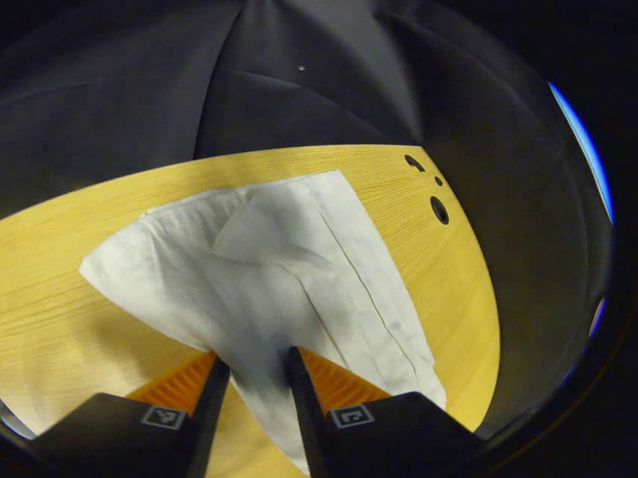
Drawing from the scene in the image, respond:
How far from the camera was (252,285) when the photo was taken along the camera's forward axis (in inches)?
5.47

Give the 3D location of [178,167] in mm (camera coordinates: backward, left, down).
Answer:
(-147, 101, -63)

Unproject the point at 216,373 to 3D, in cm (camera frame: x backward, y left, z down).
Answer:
(-8.6, 4.3, 7.2)

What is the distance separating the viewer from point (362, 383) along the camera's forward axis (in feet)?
0.28

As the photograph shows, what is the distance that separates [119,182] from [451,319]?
0.40 meters

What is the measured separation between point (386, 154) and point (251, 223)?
11.05 inches

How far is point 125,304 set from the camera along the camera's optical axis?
91 millimetres

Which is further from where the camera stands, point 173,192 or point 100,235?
point 173,192

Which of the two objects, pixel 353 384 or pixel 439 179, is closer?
pixel 353 384

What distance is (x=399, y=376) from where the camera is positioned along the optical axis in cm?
17.6

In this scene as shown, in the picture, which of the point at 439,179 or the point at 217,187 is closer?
the point at 217,187

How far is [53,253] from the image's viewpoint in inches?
2.99

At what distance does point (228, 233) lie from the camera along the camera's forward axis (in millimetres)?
142

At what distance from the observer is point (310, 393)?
0.252ft

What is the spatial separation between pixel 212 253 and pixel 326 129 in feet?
1.47

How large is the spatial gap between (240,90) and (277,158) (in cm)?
34.8

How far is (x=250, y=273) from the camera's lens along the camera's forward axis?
0.466ft
